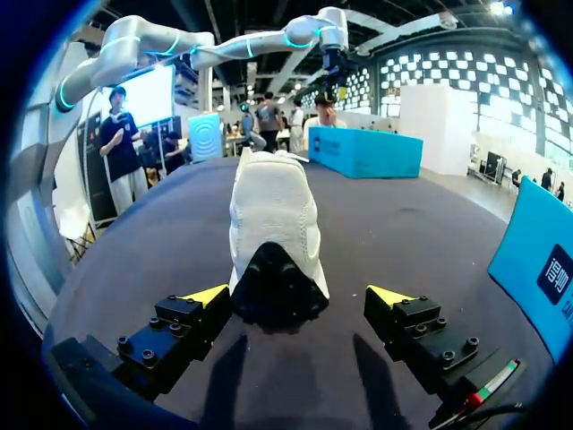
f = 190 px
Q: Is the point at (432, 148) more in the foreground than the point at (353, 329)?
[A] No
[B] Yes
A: [A] No
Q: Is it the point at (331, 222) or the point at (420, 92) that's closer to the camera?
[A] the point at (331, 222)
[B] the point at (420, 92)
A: [A] the point at (331, 222)
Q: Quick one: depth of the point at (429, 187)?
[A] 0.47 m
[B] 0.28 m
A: [A] 0.47 m
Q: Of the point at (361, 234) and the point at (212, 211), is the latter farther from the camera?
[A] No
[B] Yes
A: [B] Yes
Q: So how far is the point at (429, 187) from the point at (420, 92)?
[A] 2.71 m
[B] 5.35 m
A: [B] 5.35 m
